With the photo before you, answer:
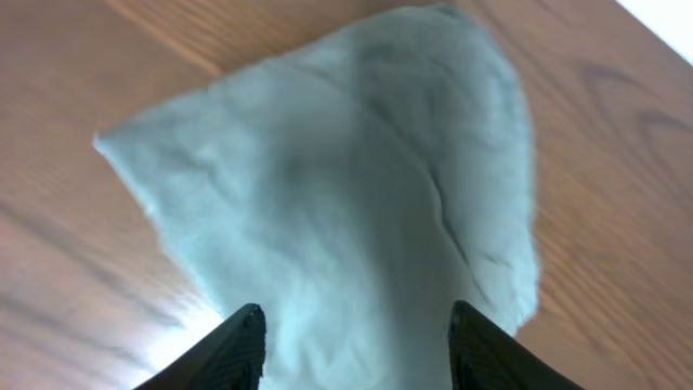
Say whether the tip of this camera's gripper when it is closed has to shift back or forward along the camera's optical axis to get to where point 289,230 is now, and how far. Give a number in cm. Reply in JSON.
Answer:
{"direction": "forward", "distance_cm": 22.4}

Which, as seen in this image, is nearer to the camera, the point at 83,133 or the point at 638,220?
the point at 83,133

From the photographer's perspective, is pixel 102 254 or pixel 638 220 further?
pixel 638 220

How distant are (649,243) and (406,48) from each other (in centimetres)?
34.1

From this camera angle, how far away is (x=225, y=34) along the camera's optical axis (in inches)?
12.70

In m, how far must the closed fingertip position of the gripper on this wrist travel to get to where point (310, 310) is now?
0.236

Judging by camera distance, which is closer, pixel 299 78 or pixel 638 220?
pixel 299 78

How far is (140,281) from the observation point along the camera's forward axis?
0.971 ft

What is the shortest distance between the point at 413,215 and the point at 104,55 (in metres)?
0.311

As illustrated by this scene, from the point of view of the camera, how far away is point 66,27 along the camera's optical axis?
0.300 m

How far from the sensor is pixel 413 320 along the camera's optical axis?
0.332 m

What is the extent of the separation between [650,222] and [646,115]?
12.1cm

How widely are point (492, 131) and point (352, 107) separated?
5.77 inches

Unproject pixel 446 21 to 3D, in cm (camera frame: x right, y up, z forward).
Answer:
(9.8, 17.7, 35.4)

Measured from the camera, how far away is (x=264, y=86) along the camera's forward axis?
0.322m

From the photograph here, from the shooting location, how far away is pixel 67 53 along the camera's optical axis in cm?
29.9

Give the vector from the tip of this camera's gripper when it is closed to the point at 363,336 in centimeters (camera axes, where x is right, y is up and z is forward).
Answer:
(1.4, -9.6, 22.8)

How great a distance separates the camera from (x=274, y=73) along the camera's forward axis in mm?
324

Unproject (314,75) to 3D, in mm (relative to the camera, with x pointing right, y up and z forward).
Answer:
(-33, 112, 328)

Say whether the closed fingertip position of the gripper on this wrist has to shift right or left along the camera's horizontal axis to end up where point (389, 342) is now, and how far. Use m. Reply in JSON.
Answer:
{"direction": "right", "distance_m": 0.038}

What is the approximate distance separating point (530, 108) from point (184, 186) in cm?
35.1

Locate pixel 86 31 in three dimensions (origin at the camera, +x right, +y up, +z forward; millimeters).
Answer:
(-229, 142, 302)

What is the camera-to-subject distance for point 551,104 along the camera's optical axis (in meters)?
0.375

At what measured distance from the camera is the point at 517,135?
0.364 metres

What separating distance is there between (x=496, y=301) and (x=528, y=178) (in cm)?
13.1
